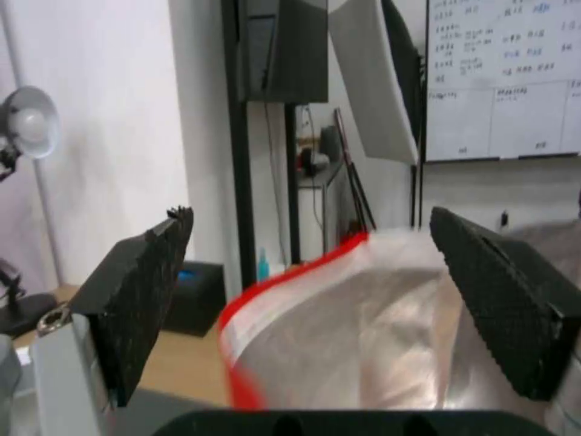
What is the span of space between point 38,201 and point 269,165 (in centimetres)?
77.5

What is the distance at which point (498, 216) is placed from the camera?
248.1 centimetres

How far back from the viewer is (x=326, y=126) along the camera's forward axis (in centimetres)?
261.2

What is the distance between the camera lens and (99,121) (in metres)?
0.82

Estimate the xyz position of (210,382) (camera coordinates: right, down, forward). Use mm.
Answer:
(-160, 245, 581)

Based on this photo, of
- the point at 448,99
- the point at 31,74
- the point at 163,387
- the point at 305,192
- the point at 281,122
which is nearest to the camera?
the point at 163,387

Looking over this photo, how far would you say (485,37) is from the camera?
6.860ft

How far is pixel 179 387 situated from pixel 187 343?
12.3 cm

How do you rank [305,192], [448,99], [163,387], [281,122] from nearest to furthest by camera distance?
1. [163,387]
2. [281,122]
3. [305,192]
4. [448,99]

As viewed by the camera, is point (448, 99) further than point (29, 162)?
Yes

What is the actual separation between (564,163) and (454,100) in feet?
3.12

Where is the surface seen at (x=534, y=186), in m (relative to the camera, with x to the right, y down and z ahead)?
(1.969, -0.188, 2.360)

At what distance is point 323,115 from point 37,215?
7.291ft

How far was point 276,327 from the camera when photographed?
0.26 m

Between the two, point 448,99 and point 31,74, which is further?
point 448,99

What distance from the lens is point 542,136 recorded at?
6.971 ft

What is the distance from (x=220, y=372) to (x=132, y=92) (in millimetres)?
584

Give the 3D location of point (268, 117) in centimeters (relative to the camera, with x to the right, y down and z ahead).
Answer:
(-9.2, -30.0, 117.0)

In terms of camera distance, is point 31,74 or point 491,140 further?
point 491,140

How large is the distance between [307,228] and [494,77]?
5.369 ft

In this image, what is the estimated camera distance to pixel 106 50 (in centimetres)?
77.0

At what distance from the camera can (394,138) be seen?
1.58 metres

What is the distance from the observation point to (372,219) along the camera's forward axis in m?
2.78
